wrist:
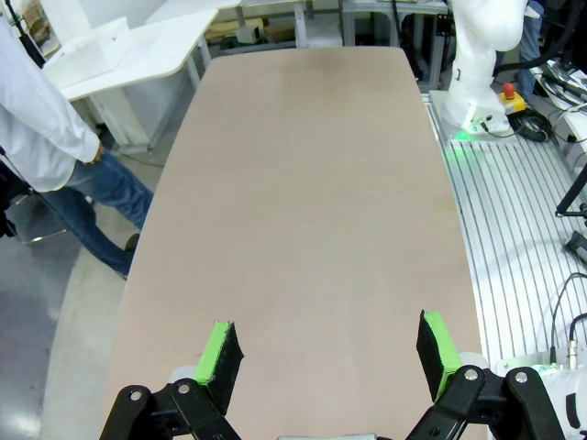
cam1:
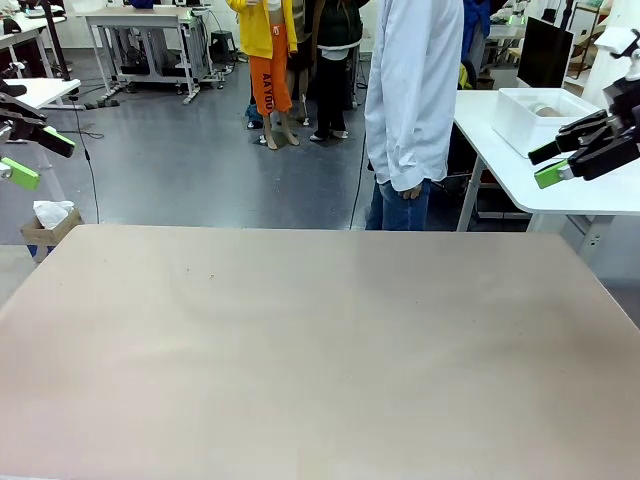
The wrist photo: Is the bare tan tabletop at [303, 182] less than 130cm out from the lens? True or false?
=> true
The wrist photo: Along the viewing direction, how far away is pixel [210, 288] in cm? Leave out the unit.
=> 53.4
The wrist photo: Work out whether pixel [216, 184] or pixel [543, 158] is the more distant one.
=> pixel [543, 158]
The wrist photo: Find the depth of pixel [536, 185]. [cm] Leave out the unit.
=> 73.0
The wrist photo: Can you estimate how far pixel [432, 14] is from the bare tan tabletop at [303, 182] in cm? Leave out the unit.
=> 170.2
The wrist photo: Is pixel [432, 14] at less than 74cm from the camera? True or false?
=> false
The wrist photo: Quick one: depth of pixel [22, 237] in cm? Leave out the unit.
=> 186.7
